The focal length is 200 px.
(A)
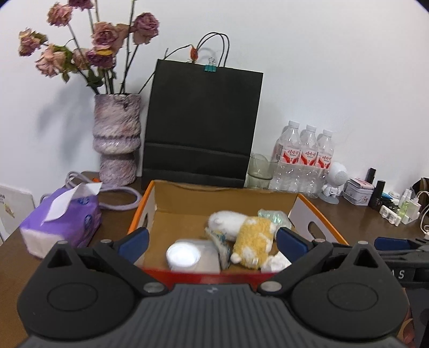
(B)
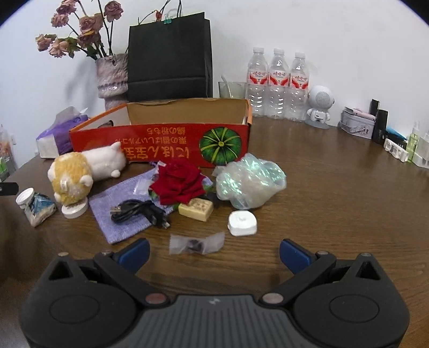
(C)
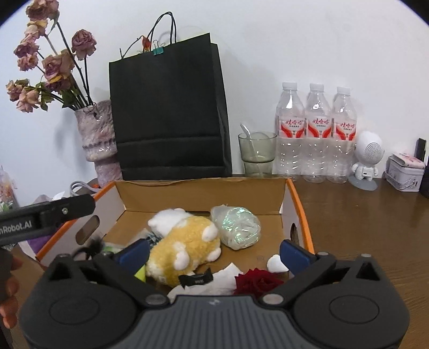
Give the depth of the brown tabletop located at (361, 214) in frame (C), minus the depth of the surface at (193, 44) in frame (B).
-4.9 in

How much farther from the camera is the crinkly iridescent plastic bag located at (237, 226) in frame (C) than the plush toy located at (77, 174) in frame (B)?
2.6 in

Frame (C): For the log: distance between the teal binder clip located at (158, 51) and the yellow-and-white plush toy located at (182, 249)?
About 14.7 in

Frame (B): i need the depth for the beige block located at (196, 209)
About 7.9 in

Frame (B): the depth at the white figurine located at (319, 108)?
About 20.1 in

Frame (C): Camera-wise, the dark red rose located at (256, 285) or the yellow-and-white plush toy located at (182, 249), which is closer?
The dark red rose

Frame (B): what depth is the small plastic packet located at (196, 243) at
About 6.6 in

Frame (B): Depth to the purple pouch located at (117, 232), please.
About 7.1 in

